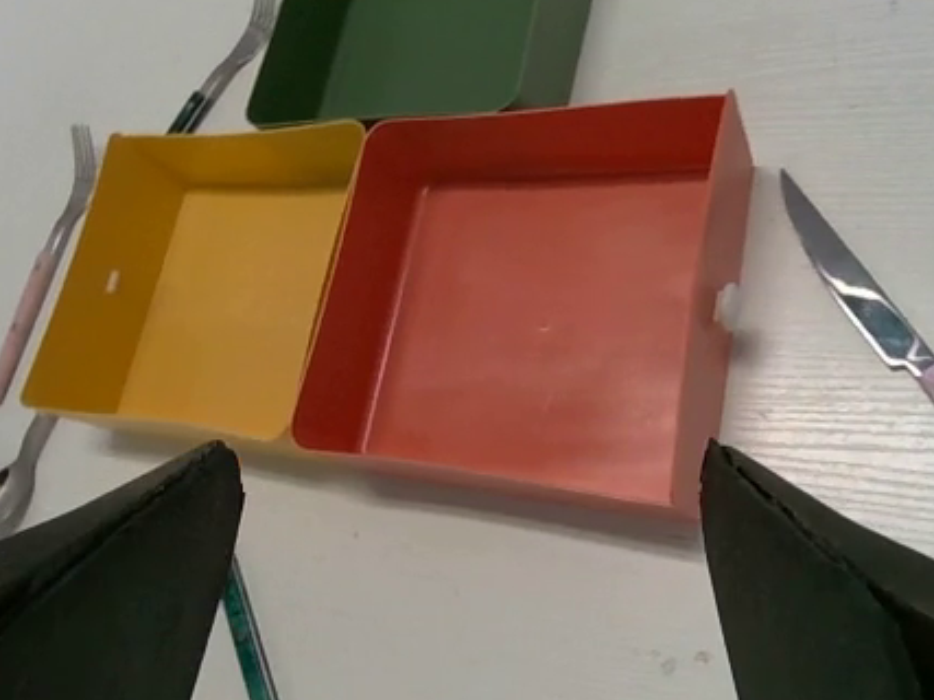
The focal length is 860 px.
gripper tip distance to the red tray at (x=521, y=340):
30.2 centimeters
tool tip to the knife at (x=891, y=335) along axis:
16.6 centimeters
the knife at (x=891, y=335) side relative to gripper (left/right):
right
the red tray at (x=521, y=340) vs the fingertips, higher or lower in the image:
higher
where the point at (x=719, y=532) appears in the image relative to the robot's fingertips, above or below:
below
